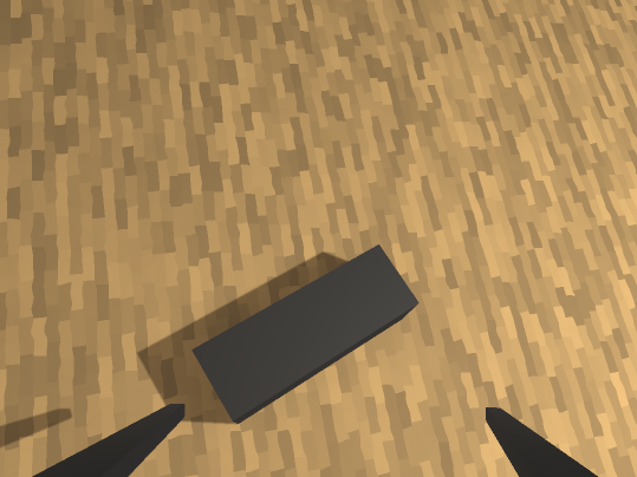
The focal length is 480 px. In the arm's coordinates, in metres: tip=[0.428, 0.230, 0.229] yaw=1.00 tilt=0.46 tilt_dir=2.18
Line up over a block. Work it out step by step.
Block: at (304, 333)
Spot straight below the gripper: (299, 428)
Error right in the image ≈ -0.003 m
Error up in the image ≈ 0.059 m
Image right, in the arm's axes = (cos(yaw), sin(yaw)) = (cos(1.00), sin(1.00)) = (0.540, 0.841)
Image up, in the arm's axes = (-sin(yaw), cos(yaw)) = (-0.841, 0.540)
Move = error right · image right + error up · image up = -0.003 · (0.540, 0.841) + 0.059 · (-0.841, 0.540) = (-0.051, 0.029) m
Goal = tip + move = (0.428, 0.230) + (-0.051, 0.029) = (0.377, 0.259) m
Distance to move = √((-0.051)² + 0.029²) = 0.059 m
Already lined up (within 0.02 m)? 0.059 ≥ 0.02, so no
